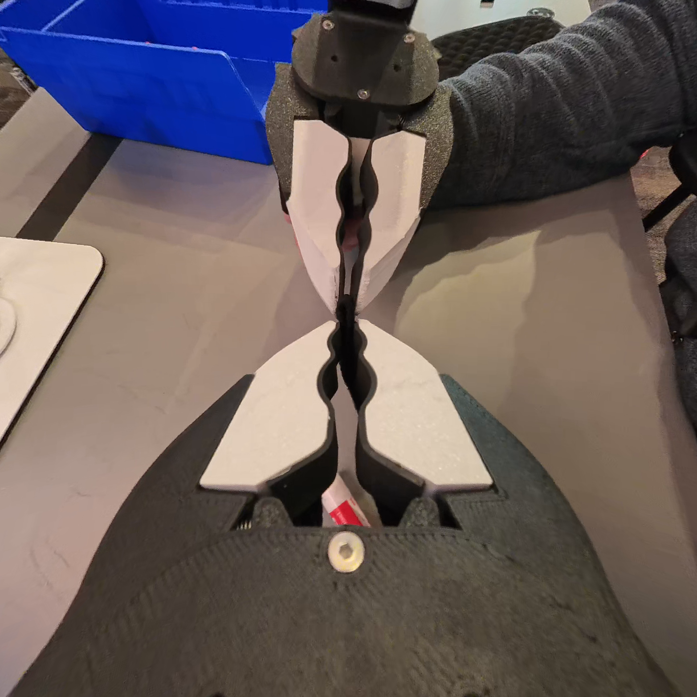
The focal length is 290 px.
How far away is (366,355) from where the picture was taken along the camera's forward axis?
0.104 meters

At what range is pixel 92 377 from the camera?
24.5 centimetres

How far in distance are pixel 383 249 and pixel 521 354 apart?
0.159m

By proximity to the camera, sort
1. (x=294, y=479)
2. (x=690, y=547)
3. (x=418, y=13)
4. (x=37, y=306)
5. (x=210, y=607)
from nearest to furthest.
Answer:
(x=210, y=607)
(x=294, y=479)
(x=690, y=547)
(x=37, y=306)
(x=418, y=13)

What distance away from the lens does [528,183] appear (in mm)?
263

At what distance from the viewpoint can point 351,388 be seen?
0.522 feet

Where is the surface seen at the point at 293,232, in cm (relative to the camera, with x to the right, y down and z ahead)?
(-5.4, -11.5, 29.0)

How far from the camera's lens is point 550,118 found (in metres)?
0.229

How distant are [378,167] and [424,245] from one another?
0.144 m

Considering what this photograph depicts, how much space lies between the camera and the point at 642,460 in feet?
0.633

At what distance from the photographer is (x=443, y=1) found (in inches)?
16.93

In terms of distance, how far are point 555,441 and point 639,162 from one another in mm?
1852

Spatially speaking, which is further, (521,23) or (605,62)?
(521,23)

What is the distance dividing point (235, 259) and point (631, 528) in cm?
35.8

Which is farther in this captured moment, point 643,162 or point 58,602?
point 643,162

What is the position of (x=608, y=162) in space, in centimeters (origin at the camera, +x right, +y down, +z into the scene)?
(23.0, -16.4, 25.9)

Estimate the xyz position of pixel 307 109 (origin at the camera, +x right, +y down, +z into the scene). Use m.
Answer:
(-0.020, -0.115, 0.140)

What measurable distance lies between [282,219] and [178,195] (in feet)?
0.421

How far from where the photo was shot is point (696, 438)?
195mm

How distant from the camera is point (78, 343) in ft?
0.847

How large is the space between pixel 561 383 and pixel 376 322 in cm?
14.4

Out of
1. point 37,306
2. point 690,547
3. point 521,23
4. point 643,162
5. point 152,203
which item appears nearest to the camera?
point 690,547

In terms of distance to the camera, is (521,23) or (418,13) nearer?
(521,23)
